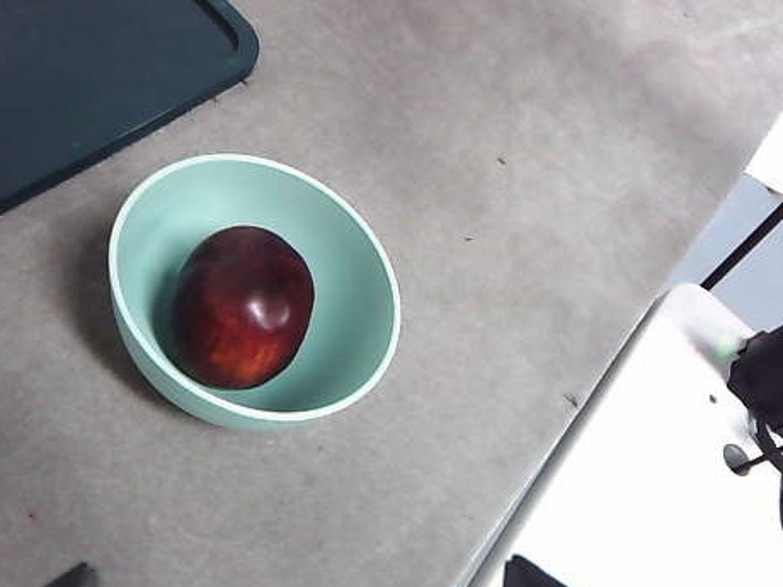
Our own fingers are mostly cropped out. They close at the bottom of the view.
distance, fingertips to the plum = 187 mm
end effector to the green bowl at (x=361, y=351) axial = 221 mm
end effector lateral offset to the green bowl = Right by 24 mm
